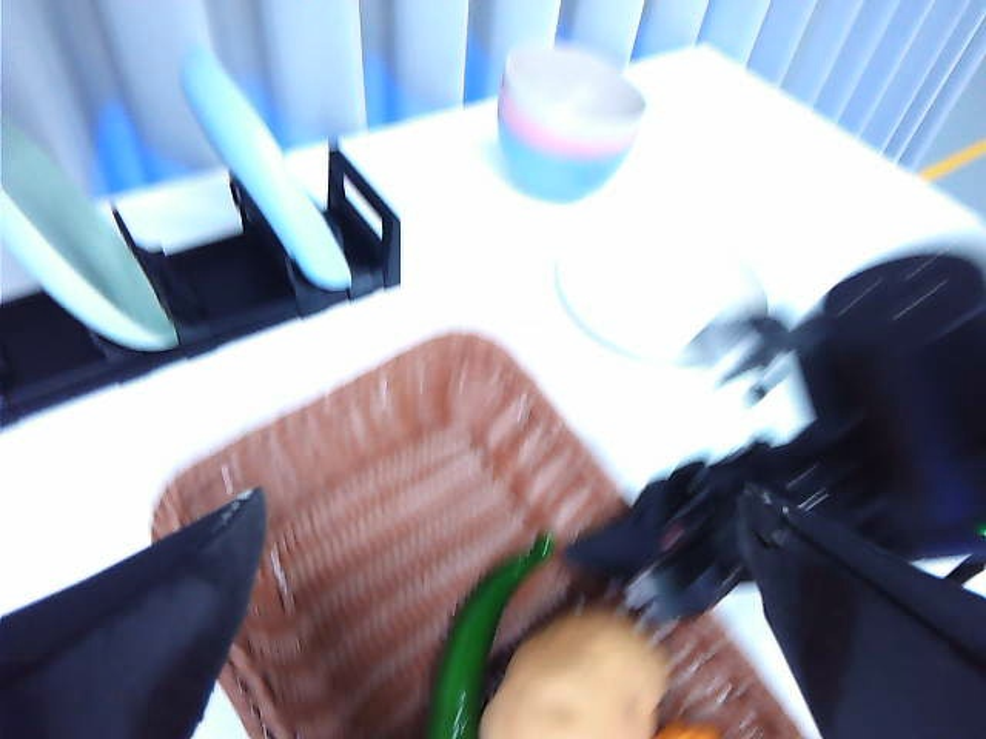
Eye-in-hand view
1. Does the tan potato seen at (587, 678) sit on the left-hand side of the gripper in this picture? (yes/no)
No
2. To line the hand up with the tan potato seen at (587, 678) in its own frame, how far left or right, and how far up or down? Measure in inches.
The sideways and vertical offset from the gripper's axis to the tan potato seen at (587, 678) is 1.5 inches to the right and 7.0 inches down.
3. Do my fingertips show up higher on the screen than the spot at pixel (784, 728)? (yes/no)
Yes.
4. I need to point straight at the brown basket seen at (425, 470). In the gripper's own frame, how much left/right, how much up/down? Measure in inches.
The gripper should go 2.2 inches to the left and 6.8 inches down.
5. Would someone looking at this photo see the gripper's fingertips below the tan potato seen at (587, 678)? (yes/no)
No.
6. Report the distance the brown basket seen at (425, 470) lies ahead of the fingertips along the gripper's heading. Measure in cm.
33.3 centimetres in the pointing direction.
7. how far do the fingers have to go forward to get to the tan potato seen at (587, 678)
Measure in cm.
14.2 centimetres or so.
